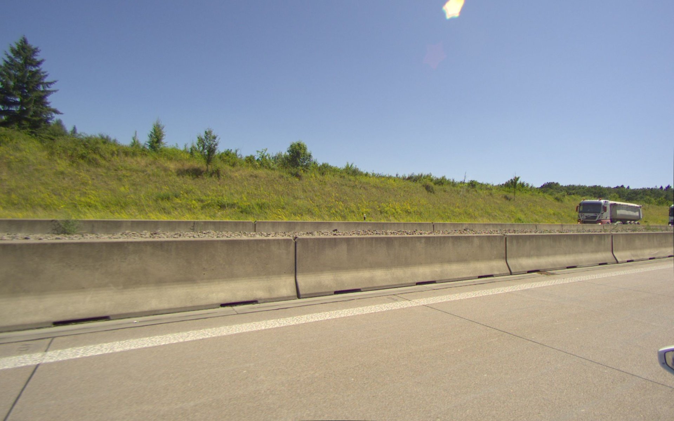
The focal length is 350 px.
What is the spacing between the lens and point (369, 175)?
42832mm

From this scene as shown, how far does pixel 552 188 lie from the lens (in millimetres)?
70879

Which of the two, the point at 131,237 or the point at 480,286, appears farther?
the point at 480,286

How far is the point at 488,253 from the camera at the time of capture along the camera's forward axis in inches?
350

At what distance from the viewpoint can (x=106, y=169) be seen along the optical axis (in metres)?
27.1

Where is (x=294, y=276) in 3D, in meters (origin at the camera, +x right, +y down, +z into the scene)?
(-0.79, 1.06, 6.03)

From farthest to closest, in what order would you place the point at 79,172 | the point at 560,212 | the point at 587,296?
the point at 560,212 → the point at 79,172 → the point at 587,296

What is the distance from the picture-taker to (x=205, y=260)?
209 inches

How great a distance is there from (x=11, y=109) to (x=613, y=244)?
72.3 metres

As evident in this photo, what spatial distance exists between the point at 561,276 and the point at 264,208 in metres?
24.3

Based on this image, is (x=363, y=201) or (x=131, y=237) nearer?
(x=131, y=237)

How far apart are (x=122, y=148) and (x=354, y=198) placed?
2178 centimetres

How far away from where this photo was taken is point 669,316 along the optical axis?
539cm

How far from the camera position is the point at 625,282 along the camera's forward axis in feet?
26.3

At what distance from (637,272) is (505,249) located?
152 inches

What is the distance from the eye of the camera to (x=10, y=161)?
24.2 metres

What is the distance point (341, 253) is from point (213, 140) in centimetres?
2783

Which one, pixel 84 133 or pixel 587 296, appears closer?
pixel 587 296

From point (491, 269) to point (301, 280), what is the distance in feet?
16.9

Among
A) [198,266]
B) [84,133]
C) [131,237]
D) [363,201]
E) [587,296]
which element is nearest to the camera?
[198,266]

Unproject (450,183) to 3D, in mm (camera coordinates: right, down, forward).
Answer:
(17421, -4460, 54500)

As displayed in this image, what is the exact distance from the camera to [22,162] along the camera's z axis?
964 inches

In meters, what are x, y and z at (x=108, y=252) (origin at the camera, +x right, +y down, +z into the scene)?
(-3.14, 0.51, 4.69)
